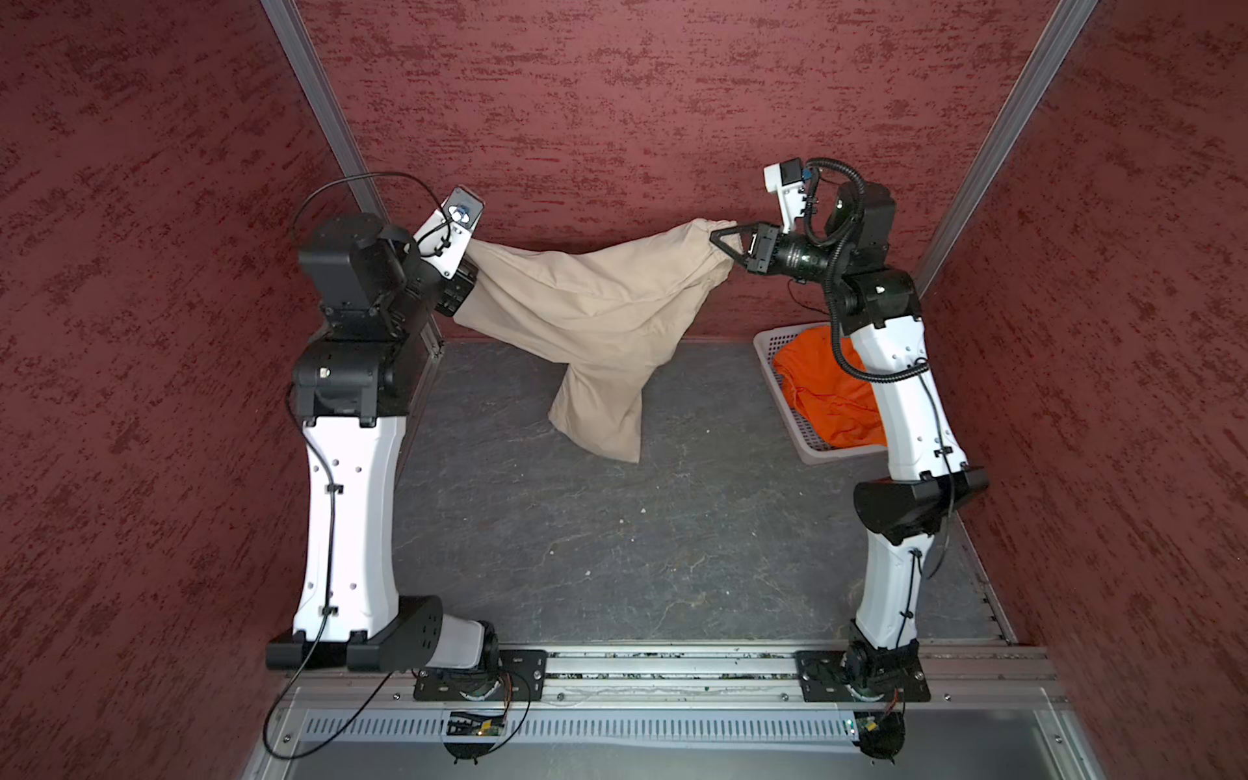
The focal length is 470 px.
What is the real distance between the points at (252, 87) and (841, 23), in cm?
89.0
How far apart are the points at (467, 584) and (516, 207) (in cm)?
73.8
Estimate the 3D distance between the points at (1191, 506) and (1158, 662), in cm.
21.2
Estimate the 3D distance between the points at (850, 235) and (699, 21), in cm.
46.1
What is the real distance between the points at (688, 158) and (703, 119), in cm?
7.2
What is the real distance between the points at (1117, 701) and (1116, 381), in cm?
44.9
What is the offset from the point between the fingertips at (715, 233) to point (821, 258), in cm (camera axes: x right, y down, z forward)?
12.1, 5.9, -8.4
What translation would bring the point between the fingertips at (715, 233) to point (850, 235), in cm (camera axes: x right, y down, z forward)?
13.4, 4.7, -13.9
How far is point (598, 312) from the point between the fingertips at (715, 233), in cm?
20.8
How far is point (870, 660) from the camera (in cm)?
65.9
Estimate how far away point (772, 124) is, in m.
0.849
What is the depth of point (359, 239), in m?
0.382
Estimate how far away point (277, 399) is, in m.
0.727
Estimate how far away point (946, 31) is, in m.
0.752
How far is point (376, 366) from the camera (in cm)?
38.4
